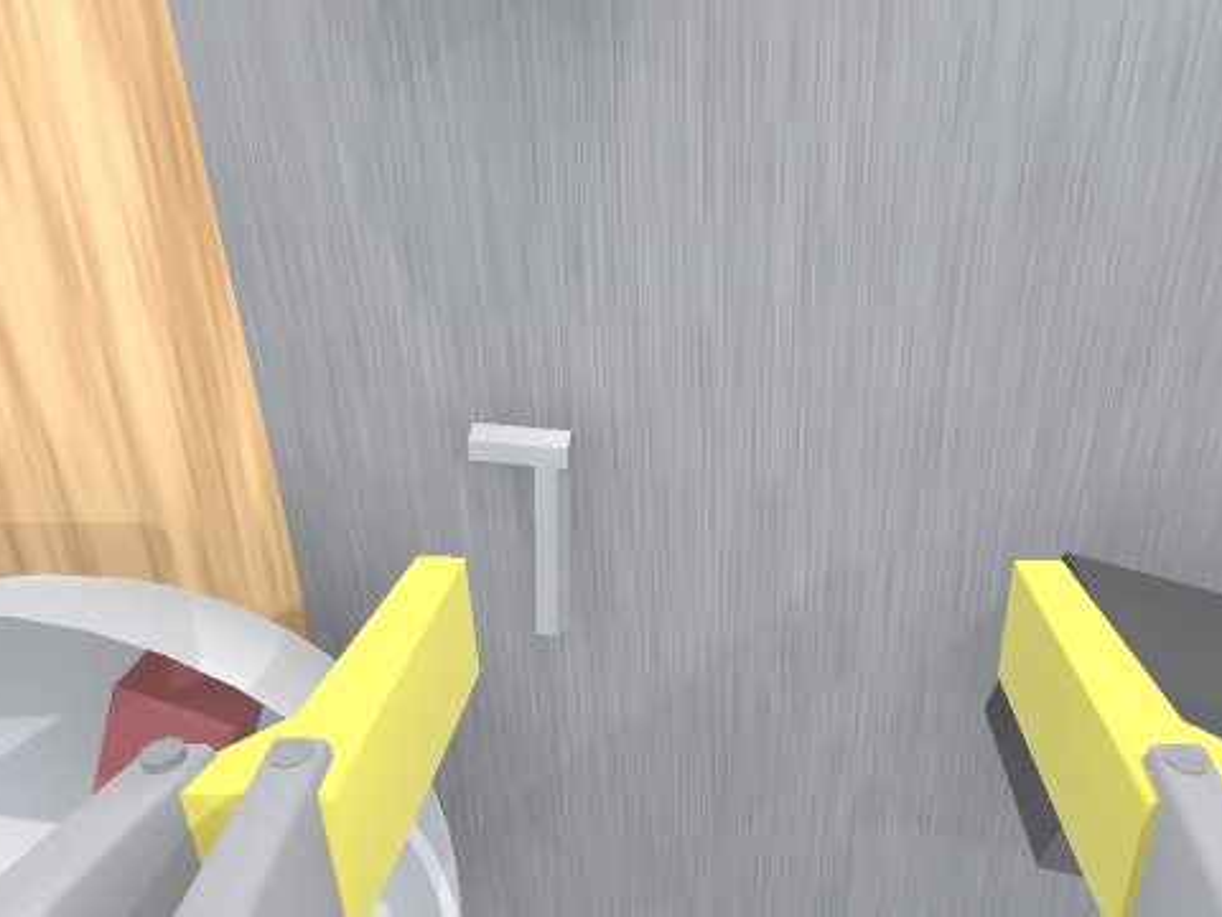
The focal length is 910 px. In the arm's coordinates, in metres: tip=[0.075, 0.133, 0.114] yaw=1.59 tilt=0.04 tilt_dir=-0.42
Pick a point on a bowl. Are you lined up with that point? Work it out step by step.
Bowl: pixel (49, 709)
Going straight down, the gripper lands at: (742, 505)
Gap right in the picture ≈ -0.165 m
Gap up in the picture ≈ -0.055 m
Picture right, in the arm's axes = (cos(yaw), sin(yaw)) = (cos(1.59), sin(1.59)) = (-0.019, 1.000)
Picture up, in the arm's axes = (-sin(yaw), cos(yaw)) = (-1.000, -0.019)
Move = gap right · picture right + gap up · picture up = -0.165 · (-0.019, 1.000) + (-0.055) · (-1.000, -0.019) = (0.058, -0.164) m
New position = tip + move = (0.075, 0.133) + (0.058, -0.164) = (0.133, -0.031) m
Distance to move = √(0.058² + (-0.164)²) = 0.174 m
Lined up (within 0.02 m)? 0.174 ≥ 0.02, so no
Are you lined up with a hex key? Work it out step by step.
Hex key: pixel (543, 510)
Going straight down, the gripper lands at: (742, 505)
Gap right in the picture ≈ -0.041 m
Gap up in the picture ≈ 0.002 m
Picture right, in the arm's axes = (cos(yaw), sin(yaw)) = (cos(1.59), sin(1.59)) = (-0.019, 1.000)
Picture up, in the arm's axes = (-sin(yaw), cos(yaw)) = (-1.000, -0.019)
Move = gap right · picture right + gap up · picture up = -0.041 · (-0.019, 1.000) + 0.002 · (-1.000, -0.019) = (-0.001, -0.041) m
New position = tip + move = (0.075, 0.133) + (-0.001, -0.041) = (0.074, 0.092) m
Distance to move = √((-0.001)² + (-0.041)²) = 0.041 m
Lined up (within 0.02 m)? 0.041 ≥ 0.02, so no
